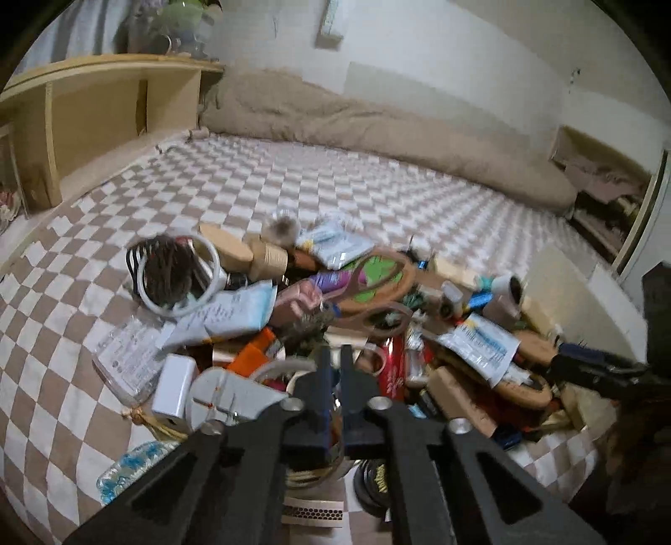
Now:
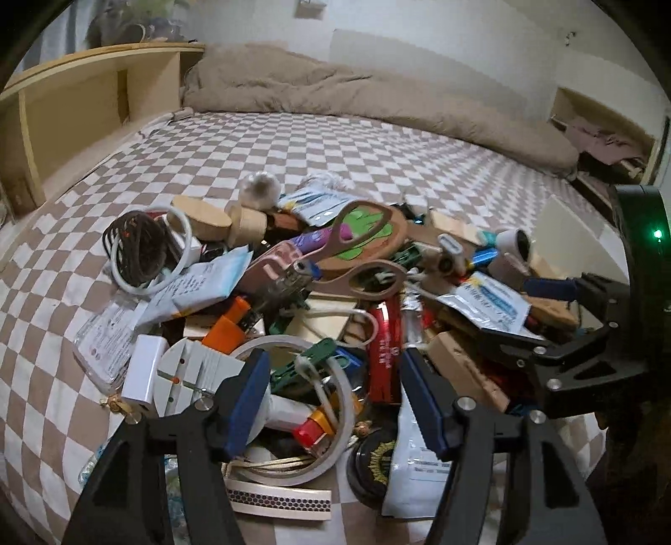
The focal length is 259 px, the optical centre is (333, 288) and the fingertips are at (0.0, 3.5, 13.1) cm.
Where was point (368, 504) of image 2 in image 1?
[372, 513]
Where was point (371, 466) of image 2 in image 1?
[377, 479]
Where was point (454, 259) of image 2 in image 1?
[454, 306]
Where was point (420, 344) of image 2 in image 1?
[421, 377]
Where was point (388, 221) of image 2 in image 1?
[400, 271]
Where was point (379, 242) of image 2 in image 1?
[390, 286]
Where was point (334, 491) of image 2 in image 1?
[345, 502]
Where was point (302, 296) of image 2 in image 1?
[321, 331]
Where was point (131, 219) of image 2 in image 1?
[163, 245]
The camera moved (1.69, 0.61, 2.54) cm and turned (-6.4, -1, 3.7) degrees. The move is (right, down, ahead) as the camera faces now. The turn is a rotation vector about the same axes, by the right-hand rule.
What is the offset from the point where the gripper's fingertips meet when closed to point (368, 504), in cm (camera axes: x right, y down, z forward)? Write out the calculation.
Same point in image 1: (372, 513)
Lens distortion: too large to triangulate
Estimated depth ≈ 11.3 cm
Right of the camera ≈ 2.1 cm
Down from the camera ≈ 13.0 cm
Offset = (right, down, depth) - fingertips = (2.1, 13.0, 11.3) - (0.0, 3.5, 13.1) = (2.1, 9.5, -1.8) cm
Between the fingers? no
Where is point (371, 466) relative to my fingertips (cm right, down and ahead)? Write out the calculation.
Same point in image 1: (377, 479)
Lens distortion: too large to triangulate
Estimated depth ≈ 12.0 cm
Right of the camera ≈ 2.2 cm
Down from the camera ≈ 10.1 cm
Offset = (right, down, depth) - fingertips = (2.2, 10.1, 12.0) - (0.0, 3.5, 13.1) = (2.2, 6.6, -1.1) cm
Between the fingers? no
